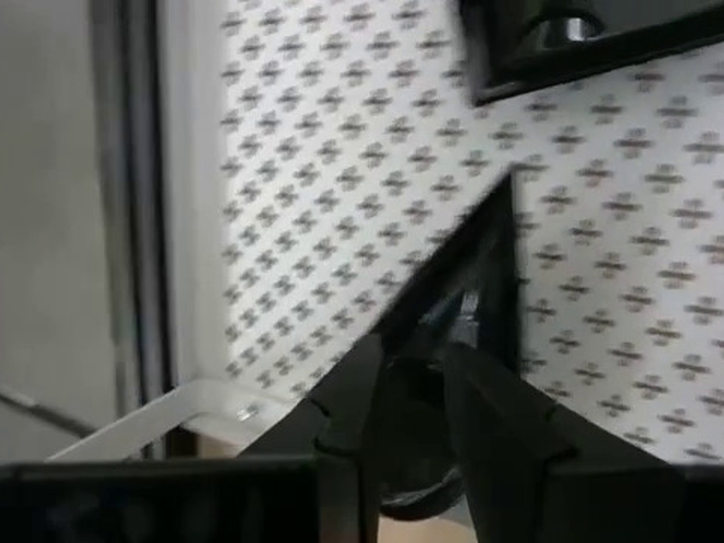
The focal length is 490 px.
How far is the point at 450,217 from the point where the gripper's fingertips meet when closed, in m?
0.05

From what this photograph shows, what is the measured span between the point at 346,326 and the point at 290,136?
0.221 ft

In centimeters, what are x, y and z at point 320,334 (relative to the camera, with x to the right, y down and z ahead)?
(-1.5, 2.3, 17.6)

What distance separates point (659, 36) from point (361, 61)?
0.08m

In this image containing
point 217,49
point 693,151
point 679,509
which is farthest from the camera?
point 217,49

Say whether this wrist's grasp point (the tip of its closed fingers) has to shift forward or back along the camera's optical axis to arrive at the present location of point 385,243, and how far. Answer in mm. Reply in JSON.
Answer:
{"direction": "forward", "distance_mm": 48}

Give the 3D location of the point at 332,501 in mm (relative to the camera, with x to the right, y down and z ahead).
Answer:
(-3, 21, 44)

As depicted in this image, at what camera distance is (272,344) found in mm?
187

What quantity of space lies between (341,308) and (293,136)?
0.06 metres

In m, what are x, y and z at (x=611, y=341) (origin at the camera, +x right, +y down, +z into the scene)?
(0.070, 0.020, 0.133)

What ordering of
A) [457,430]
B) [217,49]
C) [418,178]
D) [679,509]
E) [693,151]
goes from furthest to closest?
[217,49] > [418,178] > [693,151] > [457,430] > [679,509]

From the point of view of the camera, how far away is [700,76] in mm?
113

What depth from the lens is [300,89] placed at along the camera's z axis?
15.9cm

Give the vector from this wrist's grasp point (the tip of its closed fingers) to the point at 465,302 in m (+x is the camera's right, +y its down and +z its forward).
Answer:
(0.015, -0.012, 0.023)

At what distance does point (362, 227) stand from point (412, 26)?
61mm

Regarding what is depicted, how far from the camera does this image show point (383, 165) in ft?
0.50

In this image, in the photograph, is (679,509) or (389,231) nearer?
(679,509)

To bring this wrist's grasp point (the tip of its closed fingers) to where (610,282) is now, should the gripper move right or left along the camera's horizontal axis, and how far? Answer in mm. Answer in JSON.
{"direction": "right", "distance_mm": 55}

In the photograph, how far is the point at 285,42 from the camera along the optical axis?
158mm

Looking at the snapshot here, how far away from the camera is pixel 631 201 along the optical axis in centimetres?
12.5

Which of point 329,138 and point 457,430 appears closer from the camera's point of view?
point 457,430

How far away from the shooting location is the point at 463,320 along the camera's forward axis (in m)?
0.13

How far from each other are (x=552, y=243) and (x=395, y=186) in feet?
0.16

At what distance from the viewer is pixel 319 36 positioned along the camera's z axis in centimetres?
15.3

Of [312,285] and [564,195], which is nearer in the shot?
[564,195]

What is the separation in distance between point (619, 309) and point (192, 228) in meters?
0.15

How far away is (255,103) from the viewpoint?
6.60 inches
